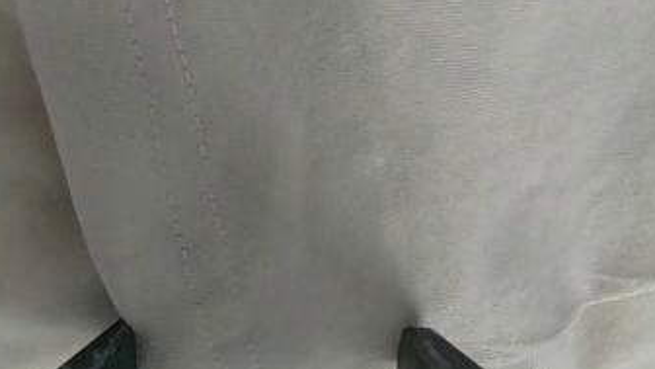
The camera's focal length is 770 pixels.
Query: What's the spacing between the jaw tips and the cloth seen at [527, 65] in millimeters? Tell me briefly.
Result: About 73 mm straight-line.
